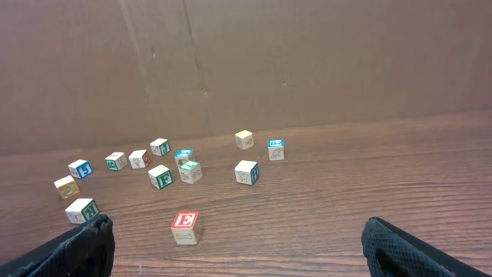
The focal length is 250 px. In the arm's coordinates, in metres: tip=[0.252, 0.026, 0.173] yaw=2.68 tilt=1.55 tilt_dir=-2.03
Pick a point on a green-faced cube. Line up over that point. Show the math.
Green-faced cube: at (159, 173)
Going straight down, the gripper lands: below the picture
Offset right in the picture ≈ -0.182 m
Offset up in the picture ≈ 0.310 m
Picture right, in the arm's axes = (cos(yaw), sin(yaw)) = (cos(2.68), sin(2.68)) = (-0.895, 0.445)
Picture up, in the arm's axes = (-sin(yaw), cos(yaw)) = (-0.445, -0.895)
Move = offset right × picture right + offset up × picture up = -0.182 × (-0.895, 0.445) + 0.310 × (-0.445, -0.895) = (0.025, -0.358) m
Goal = tip + move = (0.252, 0.026) + (0.025, -0.358) = (0.277, -0.332) m
Distance to move = √(0.025² + (-0.358)²) = 0.359 m
Lined up before the move (within 0.02 m)? 0.359 ≥ 0.02, so no
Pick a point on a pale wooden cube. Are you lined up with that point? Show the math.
Pale wooden cube: at (82, 210)
Going straight down, the gripper lands: below the picture
Offset right in the picture ≈ -0.283 m
Offset up in the picture ≈ 0.229 m
Picture right, in the arm's axes = (cos(yaw), sin(yaw)) = (cos(2.68), sin(2.68)) = (-0.895, 0.445)
Picture up, in the arm's axes = (-sin(yaw), cos(yaw)) = (-0.445, -0.895)
Move = offset right × picture right + offset up × picture up = -0.283 × (-0.895, 0.445) + 0.229 × (-0.445, -0.895) = (0.151, -0.331) m
Goal = tip + move = (0.252, 0.026) + (0.151, -0.331) = (0.403, -0.305) m
Distance to move = √(0.151² + (-0.331)²) = 0.364 m
Lined up (within 0.02 m)? 0.364 ≥ 0.02, so no
